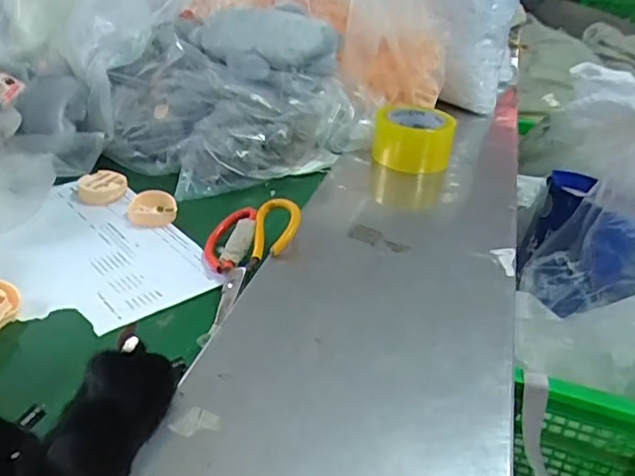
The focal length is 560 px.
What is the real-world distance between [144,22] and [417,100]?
1.358ft

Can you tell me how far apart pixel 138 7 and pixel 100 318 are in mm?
473

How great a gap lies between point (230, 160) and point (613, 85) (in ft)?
3.047

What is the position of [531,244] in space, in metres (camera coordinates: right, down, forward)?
(0.402, 0.013, 1.056)

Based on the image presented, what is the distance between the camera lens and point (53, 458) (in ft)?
1.006

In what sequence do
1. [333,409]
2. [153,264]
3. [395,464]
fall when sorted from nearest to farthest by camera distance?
[395,464] < [333,409] < [153,264]

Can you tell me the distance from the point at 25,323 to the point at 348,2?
0.601 metres

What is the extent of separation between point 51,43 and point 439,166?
577mm

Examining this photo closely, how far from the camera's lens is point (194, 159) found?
2.311ft

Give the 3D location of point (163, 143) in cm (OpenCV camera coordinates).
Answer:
(-19.7, -12.2, 72.3)

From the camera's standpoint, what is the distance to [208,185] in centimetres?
70.7

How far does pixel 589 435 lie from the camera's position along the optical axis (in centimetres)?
71.0

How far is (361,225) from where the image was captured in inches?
24.72

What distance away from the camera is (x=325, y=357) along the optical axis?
453 mm

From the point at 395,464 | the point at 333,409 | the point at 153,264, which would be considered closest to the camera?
the point at 395,464

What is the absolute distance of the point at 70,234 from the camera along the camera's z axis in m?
0.610

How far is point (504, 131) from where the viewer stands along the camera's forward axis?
1001 millimetres

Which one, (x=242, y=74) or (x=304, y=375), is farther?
(x=242, y=74)

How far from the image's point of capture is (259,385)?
1.374 ft

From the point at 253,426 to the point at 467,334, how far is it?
0.669 feet

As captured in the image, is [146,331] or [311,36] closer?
[146,331]

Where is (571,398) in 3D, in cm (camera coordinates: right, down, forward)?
(30.8, 19.4, 68.3)
